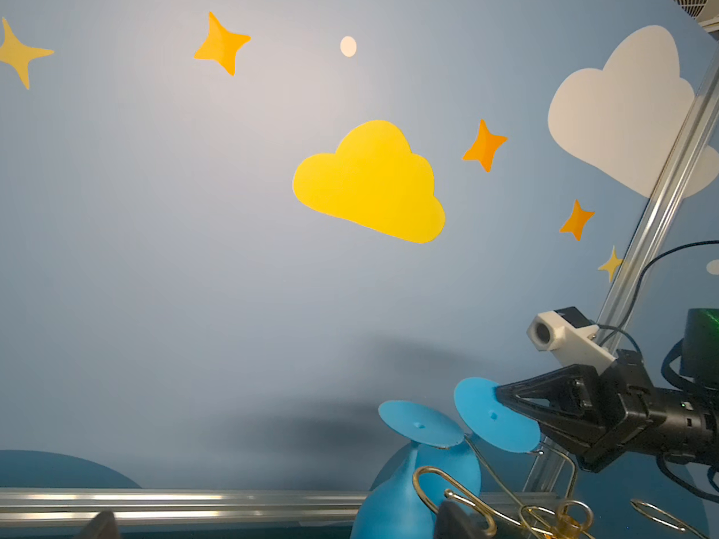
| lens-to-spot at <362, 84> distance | 49.7 centimetres. |
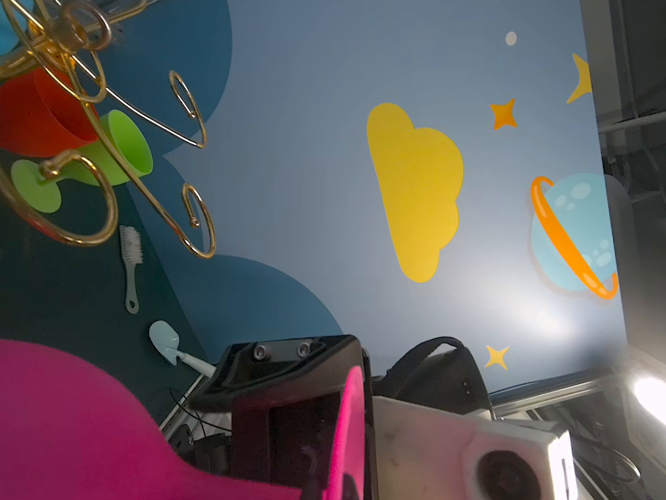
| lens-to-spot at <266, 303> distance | 84.1 centimetres. |
